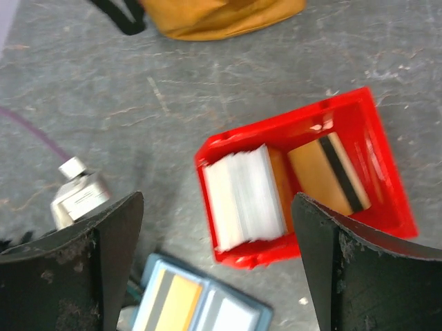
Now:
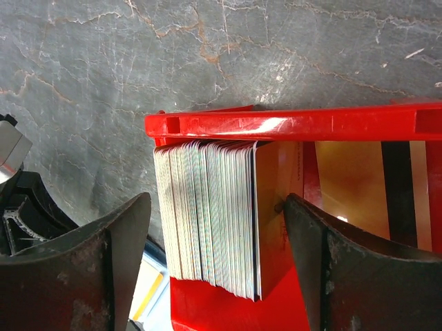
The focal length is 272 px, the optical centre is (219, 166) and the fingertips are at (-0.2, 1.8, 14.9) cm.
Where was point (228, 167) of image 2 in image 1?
[252, 161]
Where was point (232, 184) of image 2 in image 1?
[256, 170]
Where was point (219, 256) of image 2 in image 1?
[255, 217]
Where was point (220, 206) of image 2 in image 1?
[252, 186]
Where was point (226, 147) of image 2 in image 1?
[248, 150]
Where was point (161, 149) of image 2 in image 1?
[209, 164]
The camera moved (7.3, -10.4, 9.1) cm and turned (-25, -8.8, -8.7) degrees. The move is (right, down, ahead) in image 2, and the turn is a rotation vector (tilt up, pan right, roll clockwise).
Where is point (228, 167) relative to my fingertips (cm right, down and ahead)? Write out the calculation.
In image 1: (252, 161)
Lens distortion: small
With the camera's turn undone = (252, 161) rotated by (25, 8.8, 8.7) degrees = (313, 41)
Shift in y = 41 - 167 = -126 px
Pixels from centre = 41 - 166 = -125 px
Depth = (focal length * move down - pixels from centre * move ahead) / shift = (272 * (-10.4) - (-125) * 9.1) / (-126) = (-2828.8 - (-1137.5)) / (-126) = -1691.3 / (-126) = 13.4 cm
Right of the camera = (x - centre x) * depth / focal length = (228 - 219) * 13.4 / 272 = 0.4 cm
Down from the camera = (y - centre y) * depth / focal length = (167 - 166) * 13.4 / 272 = 0.0 cm
From the fingertips = (right, down, depth) - fingertips = (0.4, 0.0, 13.4) - (-0.2, 1.8, 14.9) = (0.6, -1.8, -1.5) cm
Between the fingers? no
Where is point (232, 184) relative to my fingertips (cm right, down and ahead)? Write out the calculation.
In image 1: (256, 170)
Lens distortion: small
With the camera's turn undone = (256, 170) rotated by (25, 8.8, 8.7) degrees = (315, 52)
Shift in y = 52 - 184 = -132 px
Pixels from centre = 52 - 166 = -114 px
Depth = (focal length * move down - pixels from centre * move ahead) / shift = (272 * (-10.4) - (-114) * 9.1) / (-132) = (-2828.8 - (-1037.4)) / (-132) = -1791.4 / (-132) = 13.6 cm
Right of the camera = (x - centre x) * depth / focal length = (232 - 219) * 13.6 / 272 = 0.6 cm
Down from the camera = (y - centre y) * depth / focal length = (184 - 166) * 13.6 / 272 = 0.9 cm
From the fingertips = (right, down, depth) - fingertips = (0.6, 0.9, 13.6) - (-0.2, 1.8, 14.9) = (0.8, -0.9, -1.3) cm
Between the fingers? maybe
